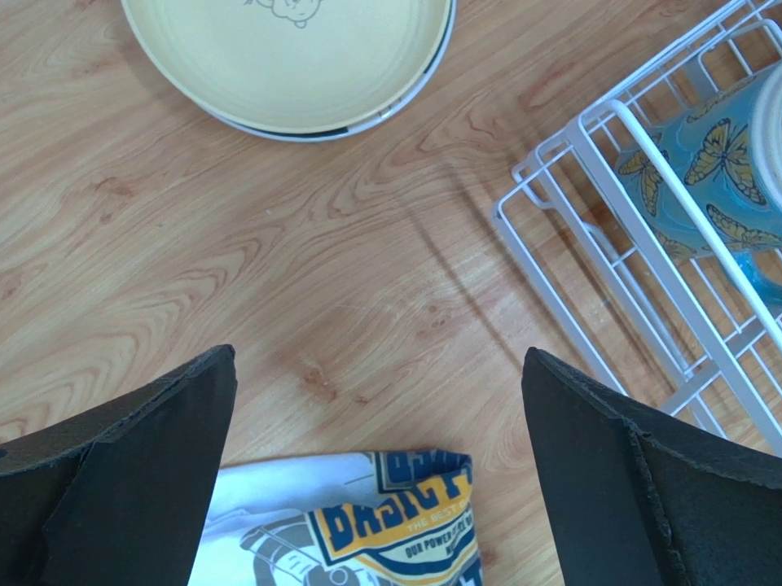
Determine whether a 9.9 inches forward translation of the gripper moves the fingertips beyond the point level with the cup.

yes

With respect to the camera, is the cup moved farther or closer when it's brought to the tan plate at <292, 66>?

farther

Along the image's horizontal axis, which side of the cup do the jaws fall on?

left

